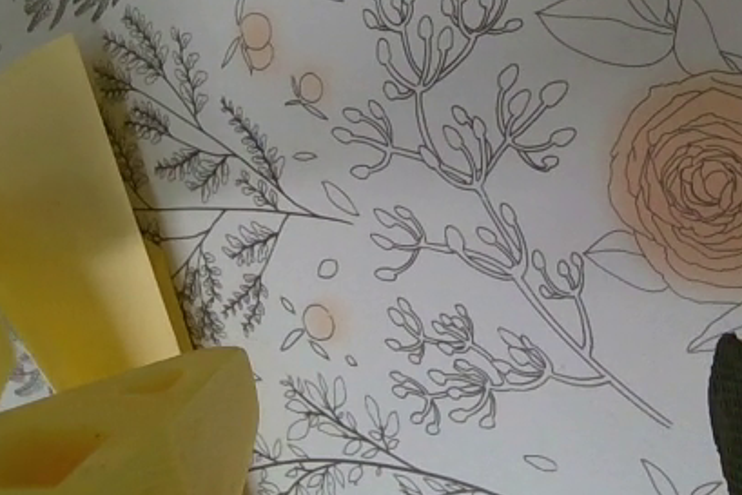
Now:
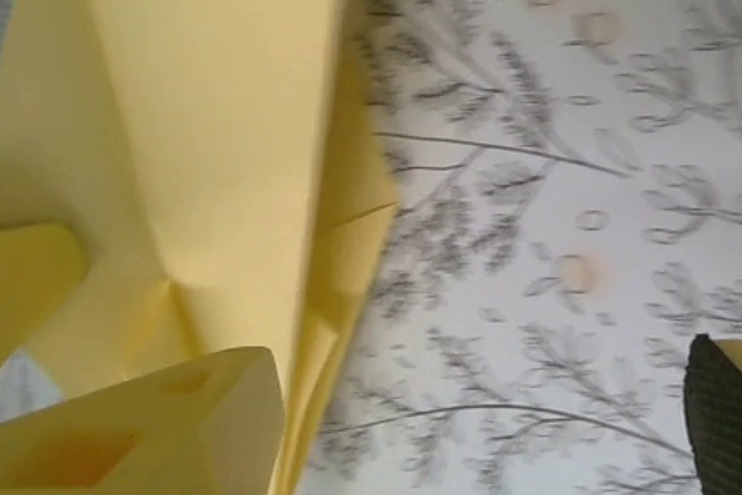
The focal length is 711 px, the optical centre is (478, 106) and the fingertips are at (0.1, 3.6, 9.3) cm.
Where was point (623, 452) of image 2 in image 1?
[384, 485]
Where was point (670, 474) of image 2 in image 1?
out of view
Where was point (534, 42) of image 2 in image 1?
[256, 105]
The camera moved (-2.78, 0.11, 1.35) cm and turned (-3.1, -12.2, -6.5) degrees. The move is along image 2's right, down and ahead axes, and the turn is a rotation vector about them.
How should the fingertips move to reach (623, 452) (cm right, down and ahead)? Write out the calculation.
Match in image 1: (384, 485)
Lens distortion: small
Corrected for the turn = (384, 485) rotated by (3.1, 12.2, 6.5) degrees = (498, 429)
Disparity in x = 498 - 623 = -125 px
Pixels from centre = 498 - 478 = 20 px
Depth = (focal length · move right - pixels from centre · move ahead) / disparity = (711 · (-2.78) - 20 · 1.35) / (-125) = (-1976.58 - 27) / (-125) = -2003.58 / (-125) = 16.0 cm
Right of the camera = (x - centre x) · depth / focal length = (623 - 478) · 16.0 / 711 = 3.3 cm
Down from the camera = (y - centre y) · depth / focal length = (452 - 106) · 16.0 / 711 = 7.8 cm
Offset = (right, down, depth) - fingertips = (3.3, 7.8, 16.0) - (0.1, 3.6, 9.3) = (3.2, 4.2, 6.7) cm
Between the fingers? no
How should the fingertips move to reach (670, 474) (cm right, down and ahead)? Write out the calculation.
Match in image 1: out of view, so can't triangulate
Depth ≈ 14.7 cm
Right of the camera = (x - centre x) · depth / focal length = (670 - 478) · 14.7 / 711 = 4.0 cm
Down from the camera = (y - centre y) · depth / focal length = (474 - 106) · 14.7 / 711 = 7.6 cm
Offset = (right, down, depth) - fingertips = (4.0, 7.6, 14.7) - (0.1, 3.6, 9.3) = (3.9, 4.0, 5.4) cm
Between the fingers? no
